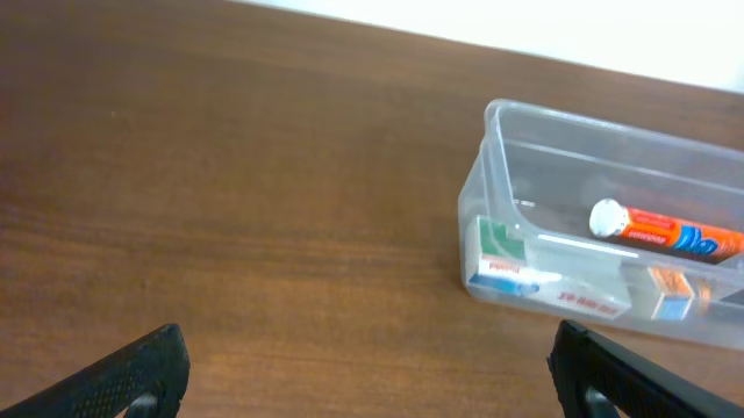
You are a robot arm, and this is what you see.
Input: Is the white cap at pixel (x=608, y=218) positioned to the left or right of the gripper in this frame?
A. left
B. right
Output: B. right
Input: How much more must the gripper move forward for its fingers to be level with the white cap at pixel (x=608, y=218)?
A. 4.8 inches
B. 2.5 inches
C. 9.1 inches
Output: C. 9.1 inches
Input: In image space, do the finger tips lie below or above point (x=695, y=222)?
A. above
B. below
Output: B. below
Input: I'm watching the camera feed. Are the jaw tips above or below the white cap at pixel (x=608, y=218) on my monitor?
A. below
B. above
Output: A. below
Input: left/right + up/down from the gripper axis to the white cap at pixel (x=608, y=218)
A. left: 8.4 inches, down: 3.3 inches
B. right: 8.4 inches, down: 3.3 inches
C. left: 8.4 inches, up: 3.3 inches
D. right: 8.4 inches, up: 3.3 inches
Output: B. right: 8.4 inches, down: 3.3 inches
